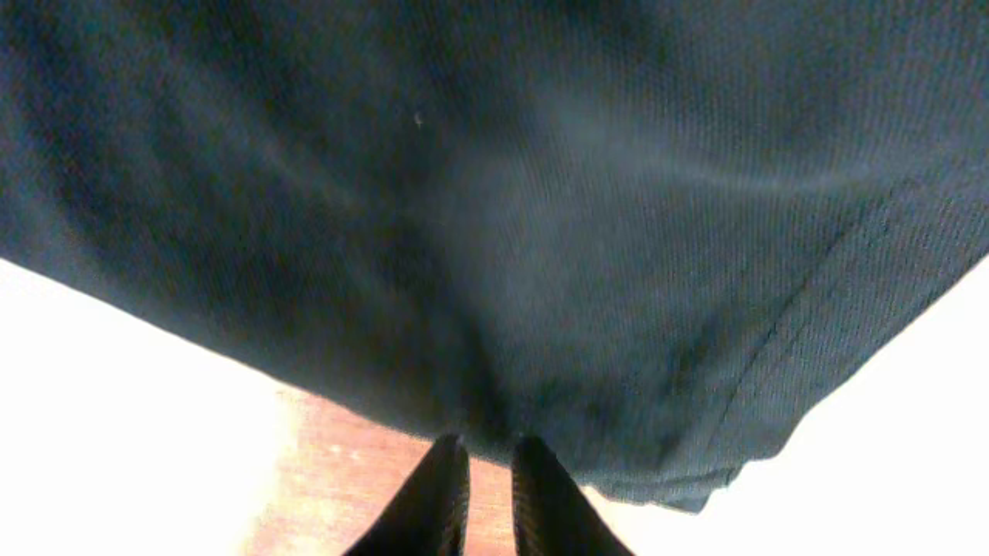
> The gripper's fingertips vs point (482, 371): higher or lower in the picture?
Lower.
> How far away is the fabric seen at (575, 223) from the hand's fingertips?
4.7 cm.
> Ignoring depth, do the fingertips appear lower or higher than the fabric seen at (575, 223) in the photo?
Lower.
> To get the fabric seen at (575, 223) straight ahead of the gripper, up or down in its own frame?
Up.
